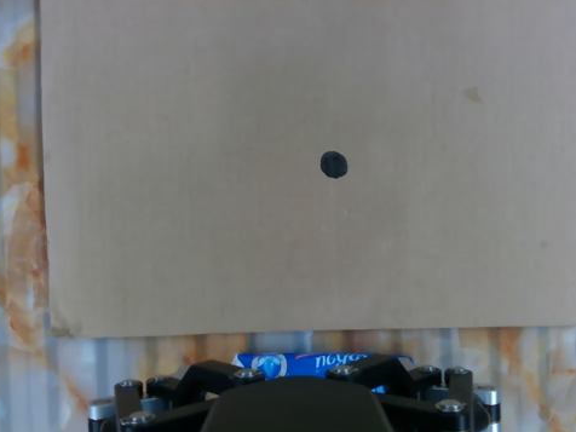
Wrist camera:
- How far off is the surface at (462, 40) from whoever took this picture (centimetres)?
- 43.8 centimetres.
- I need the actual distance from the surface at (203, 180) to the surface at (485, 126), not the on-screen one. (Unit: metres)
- 0.231 metres.
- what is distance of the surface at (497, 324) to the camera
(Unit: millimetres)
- 441 millimetres.
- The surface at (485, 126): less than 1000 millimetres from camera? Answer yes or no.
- Yes.
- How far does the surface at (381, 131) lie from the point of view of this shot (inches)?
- 17.3 inches.
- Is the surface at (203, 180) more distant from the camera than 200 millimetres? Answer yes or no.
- Yes.
